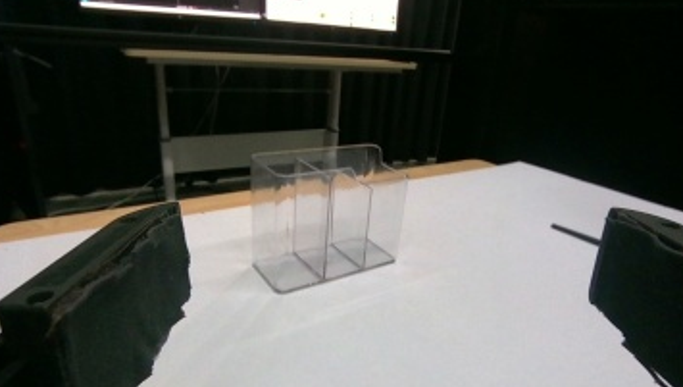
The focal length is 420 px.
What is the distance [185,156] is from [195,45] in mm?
744

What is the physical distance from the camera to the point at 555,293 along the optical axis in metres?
0.368

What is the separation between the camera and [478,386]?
26.0 centimetres

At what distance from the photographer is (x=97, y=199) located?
2042 millimetres

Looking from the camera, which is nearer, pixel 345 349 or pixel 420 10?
pixel 345 349

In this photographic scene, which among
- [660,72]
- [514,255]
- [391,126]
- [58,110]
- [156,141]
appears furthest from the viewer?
[391,126]

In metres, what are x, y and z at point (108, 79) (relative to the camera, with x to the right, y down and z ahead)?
(-1.048, -0.511, 1.909)

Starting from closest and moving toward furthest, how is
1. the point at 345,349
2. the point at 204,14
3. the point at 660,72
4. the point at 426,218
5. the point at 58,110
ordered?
the point at 345,349
the point at 426,218
the point at 660,72
the point at 204,14
the point at 58,110

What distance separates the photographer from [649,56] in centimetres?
118.7

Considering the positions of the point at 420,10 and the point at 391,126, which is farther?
the point at 391,126

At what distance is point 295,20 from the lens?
1732mm

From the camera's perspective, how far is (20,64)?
4.019 feet

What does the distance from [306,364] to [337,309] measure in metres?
0.066

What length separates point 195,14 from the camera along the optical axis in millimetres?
1560

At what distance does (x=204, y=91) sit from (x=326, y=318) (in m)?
1.849

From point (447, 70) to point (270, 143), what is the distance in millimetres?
1429

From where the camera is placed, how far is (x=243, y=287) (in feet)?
1.130

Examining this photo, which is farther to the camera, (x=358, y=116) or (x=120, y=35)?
(x=358, y=116)

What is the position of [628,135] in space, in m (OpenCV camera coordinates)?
(0.862, -0.174, 1.235)

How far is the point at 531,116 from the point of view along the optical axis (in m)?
1.542

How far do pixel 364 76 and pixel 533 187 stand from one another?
1.976 metres

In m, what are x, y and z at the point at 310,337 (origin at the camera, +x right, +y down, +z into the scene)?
(-0.022, 0.102, 0.293)

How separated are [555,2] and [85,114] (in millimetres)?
1956
